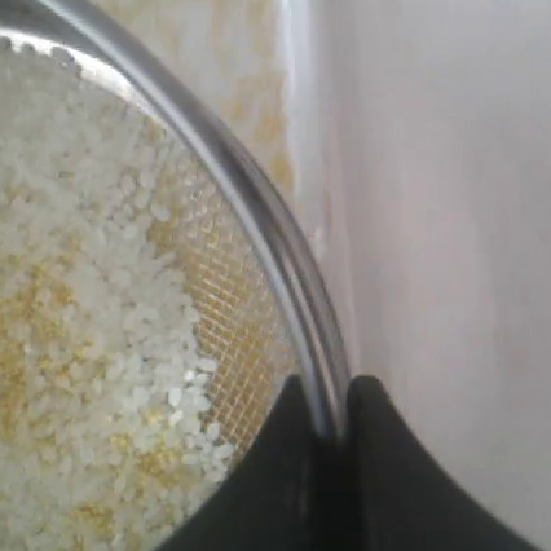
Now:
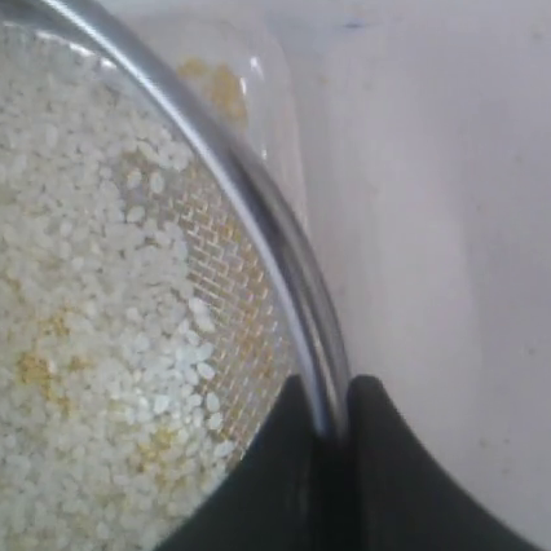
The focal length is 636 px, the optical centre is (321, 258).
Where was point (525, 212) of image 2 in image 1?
[528, 99]
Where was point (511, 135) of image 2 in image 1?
[513, 32]
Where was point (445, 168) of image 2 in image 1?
[455, 64]
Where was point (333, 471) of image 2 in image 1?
on the gripper
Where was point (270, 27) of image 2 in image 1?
out of view
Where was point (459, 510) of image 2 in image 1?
on the gripper
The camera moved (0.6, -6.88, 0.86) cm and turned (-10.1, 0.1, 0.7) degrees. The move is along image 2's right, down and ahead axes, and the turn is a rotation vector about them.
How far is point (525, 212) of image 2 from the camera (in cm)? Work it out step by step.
Match in image 1: (528, 99)
Lens distortion: small
With the camera's turn undone = (528, 99) rotated by (10.1, -0.1, -0.7) degrees = (537, -30)
Parallax in y = -30 - 212 = -242 px
Pixels from centre = -30 - 258 = -288 px
Depth = (focal length * move down - pixels from centre * move ahead) / parallax = (636 * (-6.88) - (-288) * 0.86) / (-242) = (-4375.68 - (-247.68)) / (-242) = -4128 / (-242) = 17.1 cm
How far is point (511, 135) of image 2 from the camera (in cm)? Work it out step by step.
Match in image 1: (513, 32)
Lens distortion: small
With the camera's turn undone = (513, 32) rotated by (10.1, -0.1, -0.7) degrees = (524, -107)
Parallax in y = -107 - 135 = -242 px
Pixels from centre = -107 - 258 = -365 px
Depth = (focal length * move down - pixels from centre * move ahead) / parallax = (636 * (-6.88) - (-365) * 0.86) / (-242) = (-4375.68 - (-313.9)) / (-242) = -4061.78 / (-242) = 16.8 cm
